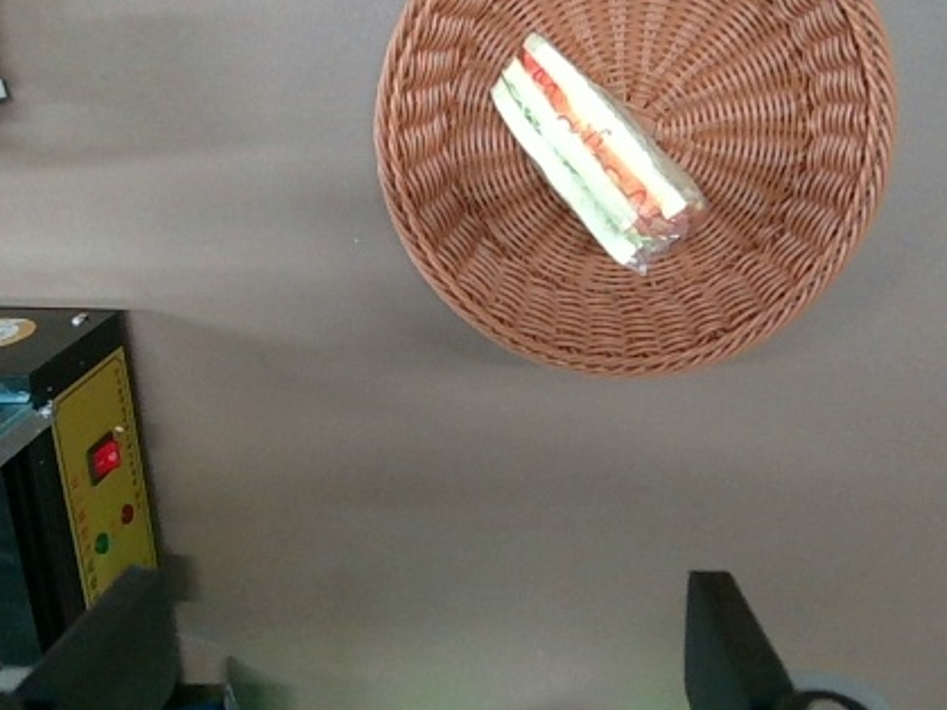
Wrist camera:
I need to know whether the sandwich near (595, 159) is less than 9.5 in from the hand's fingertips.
Nope
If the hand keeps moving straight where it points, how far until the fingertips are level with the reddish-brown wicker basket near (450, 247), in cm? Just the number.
39
